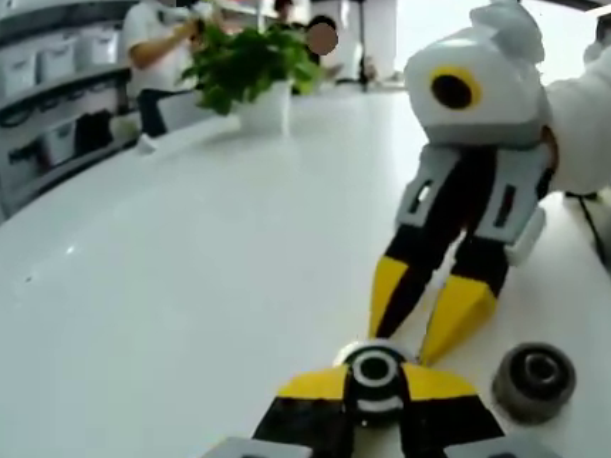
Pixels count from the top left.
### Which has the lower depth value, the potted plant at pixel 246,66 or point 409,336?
Point 409,336 is in front.

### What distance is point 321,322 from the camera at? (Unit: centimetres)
About 17.5 centimetres from the camera.

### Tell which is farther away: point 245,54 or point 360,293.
Point 245,54 is more distant.

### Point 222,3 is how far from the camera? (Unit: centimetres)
The camera is 228.8 centimetres from point 222,3.

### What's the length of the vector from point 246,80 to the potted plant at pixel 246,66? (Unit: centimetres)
I'd say 3.5 centimetres.

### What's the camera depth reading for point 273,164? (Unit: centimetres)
The camera is 48.0 centimetres from point 273,164.

